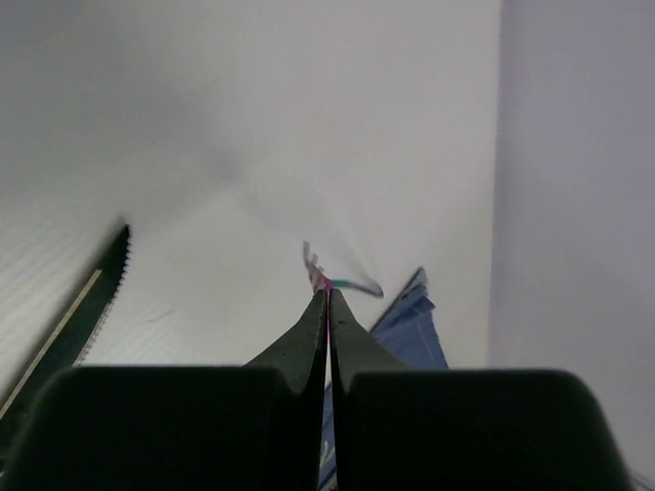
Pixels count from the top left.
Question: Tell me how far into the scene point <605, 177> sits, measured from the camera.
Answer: I'd estimate 14.8 in.

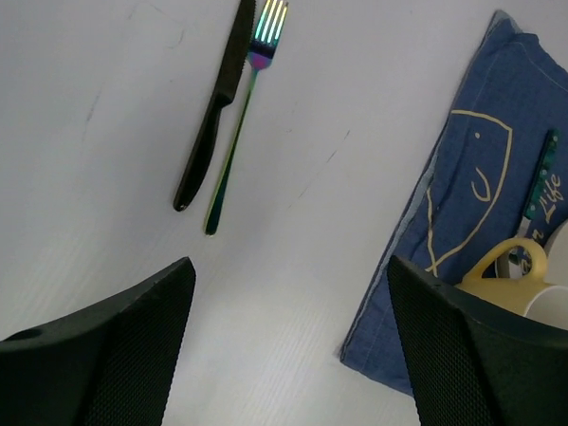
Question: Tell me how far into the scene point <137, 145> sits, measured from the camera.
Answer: I'd estimate 11.8 in.

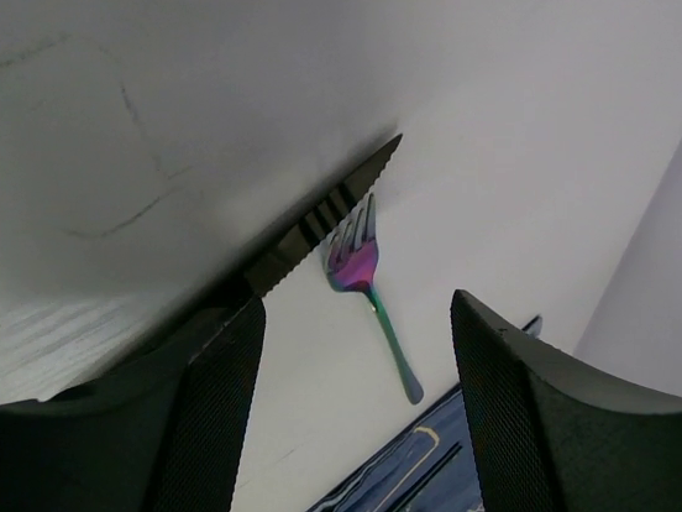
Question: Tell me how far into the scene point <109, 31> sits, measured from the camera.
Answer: I'd estimate 3.6 in.

